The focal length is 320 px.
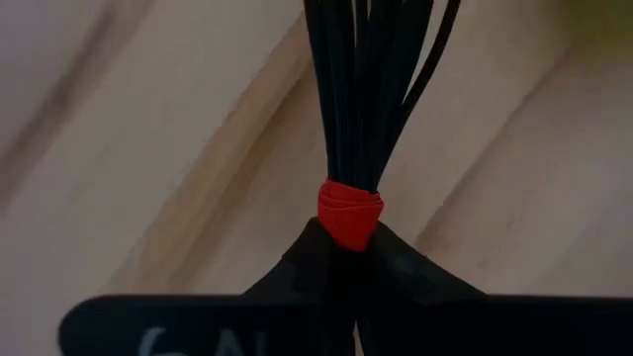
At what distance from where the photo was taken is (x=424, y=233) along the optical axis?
0.135 metres

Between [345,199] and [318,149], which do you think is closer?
[345,199]

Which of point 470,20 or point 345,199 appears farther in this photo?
point 470,20

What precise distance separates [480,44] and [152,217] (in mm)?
144

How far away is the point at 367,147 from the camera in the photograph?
8.8 centimetres

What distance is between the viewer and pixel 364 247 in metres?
0.090

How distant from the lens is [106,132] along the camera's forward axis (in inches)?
4.50

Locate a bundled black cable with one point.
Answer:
(366, 89)

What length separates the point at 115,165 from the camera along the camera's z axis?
11.7cm

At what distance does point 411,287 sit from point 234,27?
0.340 ft

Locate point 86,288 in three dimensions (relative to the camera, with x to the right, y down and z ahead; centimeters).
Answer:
(-9.0, 4.1, 12.2)

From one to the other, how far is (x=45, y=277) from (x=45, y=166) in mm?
42

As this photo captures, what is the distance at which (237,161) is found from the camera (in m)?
0.122

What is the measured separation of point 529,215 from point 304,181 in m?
0.101

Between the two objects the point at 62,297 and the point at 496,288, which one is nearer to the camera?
the point at 62,297

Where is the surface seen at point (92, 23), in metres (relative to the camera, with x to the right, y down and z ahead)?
(-0.077, -0.054, 0.108)

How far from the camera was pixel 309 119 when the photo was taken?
122mm

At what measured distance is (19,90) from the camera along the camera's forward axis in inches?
4.29
